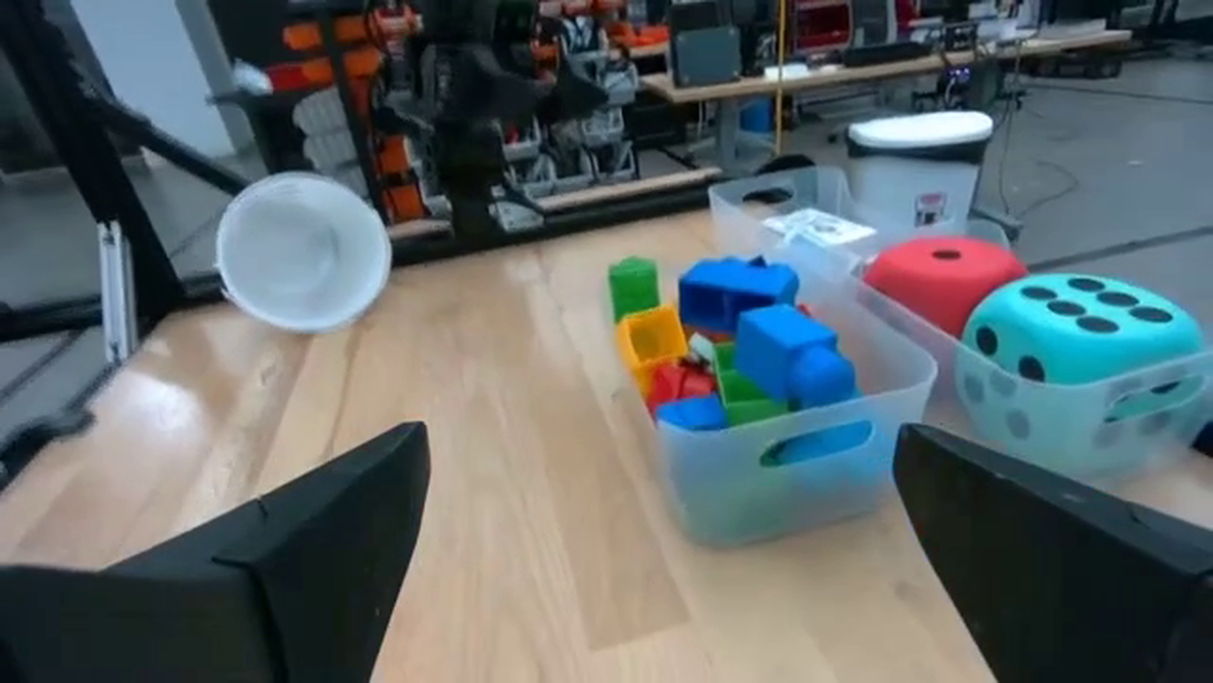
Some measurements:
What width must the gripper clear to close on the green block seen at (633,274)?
3 cm
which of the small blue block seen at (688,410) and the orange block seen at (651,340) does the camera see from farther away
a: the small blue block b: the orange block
b
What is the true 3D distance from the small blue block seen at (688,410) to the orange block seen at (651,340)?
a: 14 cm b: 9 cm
b
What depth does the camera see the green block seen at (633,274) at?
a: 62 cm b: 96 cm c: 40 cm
c
